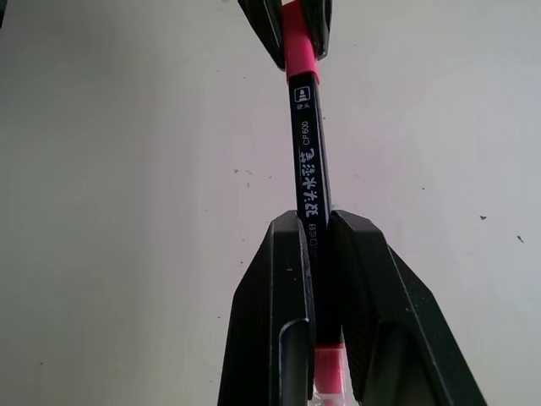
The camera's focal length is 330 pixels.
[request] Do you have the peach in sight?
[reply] No
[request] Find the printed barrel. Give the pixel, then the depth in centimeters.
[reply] [309, 143], 10.3 cm
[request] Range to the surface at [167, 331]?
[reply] 14.9 cm
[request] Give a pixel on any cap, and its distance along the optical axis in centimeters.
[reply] [297, 43], 11.2 cm
